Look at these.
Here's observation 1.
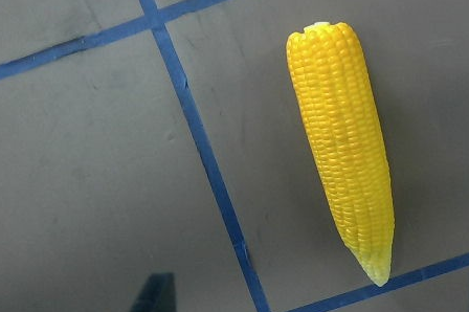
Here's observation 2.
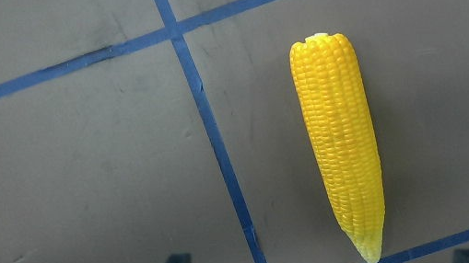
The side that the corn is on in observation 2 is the right.
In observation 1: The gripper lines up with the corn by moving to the right.
